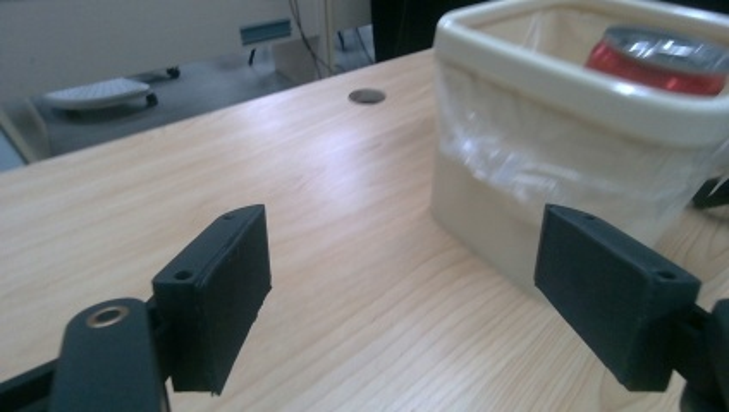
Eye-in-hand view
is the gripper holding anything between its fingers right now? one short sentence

No, there's nothing between the fingers.

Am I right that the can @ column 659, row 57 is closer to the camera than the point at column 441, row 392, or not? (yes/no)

yes

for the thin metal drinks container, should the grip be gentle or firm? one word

Gentle

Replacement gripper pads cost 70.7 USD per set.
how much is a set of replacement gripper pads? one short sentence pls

A set of replacement gripper pads costs 70.7 USD.

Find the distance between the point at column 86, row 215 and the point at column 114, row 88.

1753 mm

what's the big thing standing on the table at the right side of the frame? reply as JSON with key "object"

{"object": "cream bin with a clear plastic liner"}

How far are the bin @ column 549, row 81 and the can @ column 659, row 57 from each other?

43 mm

